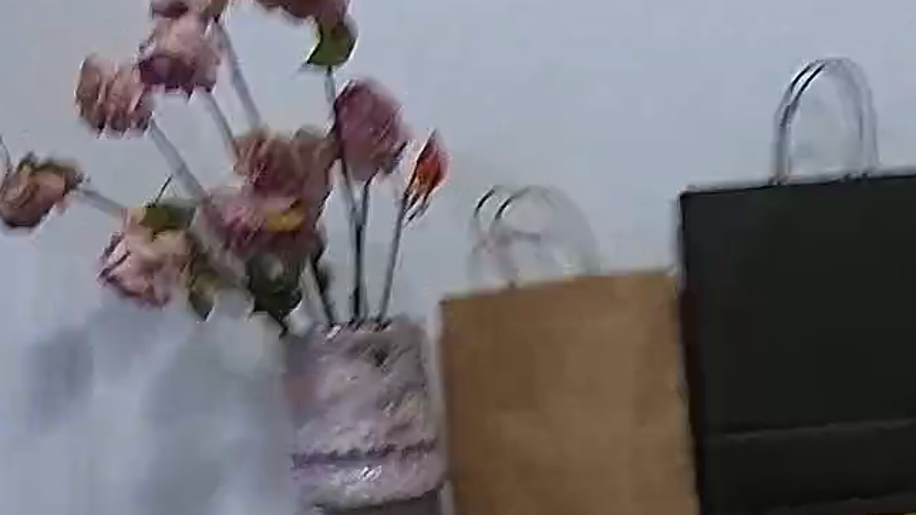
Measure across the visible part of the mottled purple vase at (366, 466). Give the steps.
Real span ≈ 12.7 cm
Edge pixels: (293, 476), (443, 457)
Apparent span = √((443 - 293)² + (476 - 457)²) = 151 px
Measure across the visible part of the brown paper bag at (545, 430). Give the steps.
Real span ≈ 21.2 cm
Edge pixels: (448, 440), (687, 417)
Apparent span = √((687 - 448)² + (440 - 417)²) = 240 px
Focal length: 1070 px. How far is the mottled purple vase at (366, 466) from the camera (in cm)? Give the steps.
Distance = focal length · real span / apparent span = 1070 · 12.7 / 151 = 90.0 cm
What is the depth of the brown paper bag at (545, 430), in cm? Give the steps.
Distance = focal length · real span / apparent span = 1070 · 21.2 / 240 = 94.5 cm
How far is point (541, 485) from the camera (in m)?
0.900
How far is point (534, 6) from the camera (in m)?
0.953
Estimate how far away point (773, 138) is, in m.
0.941
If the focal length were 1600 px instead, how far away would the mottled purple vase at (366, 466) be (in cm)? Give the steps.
Distance = focal length · real span / apparent span = 1600 · 12.7 / 151 = 134.6 cm
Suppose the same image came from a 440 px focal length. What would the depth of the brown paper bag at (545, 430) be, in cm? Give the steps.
Distance = focal length · real span / apparent span = 440 · 21.2 / 240 = 38.9 cm
